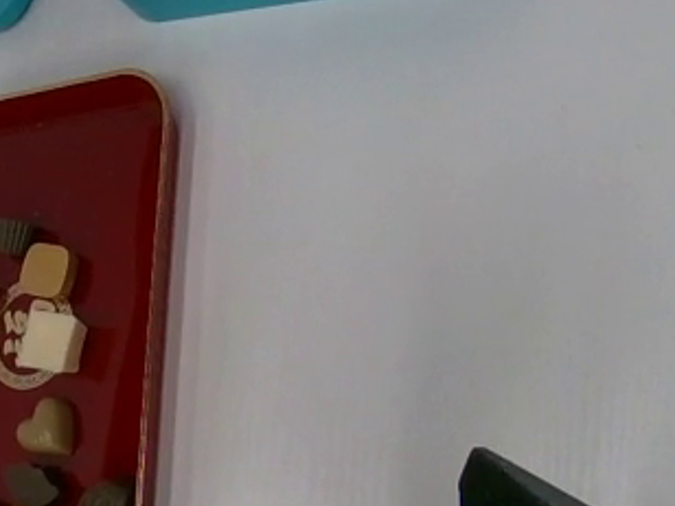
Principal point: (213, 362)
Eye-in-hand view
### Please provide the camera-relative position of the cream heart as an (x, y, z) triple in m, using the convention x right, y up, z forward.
(-0.076, -0.033, 0.393)

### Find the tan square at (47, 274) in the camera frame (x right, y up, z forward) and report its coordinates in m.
(-0.079, 0.042, 0.407)

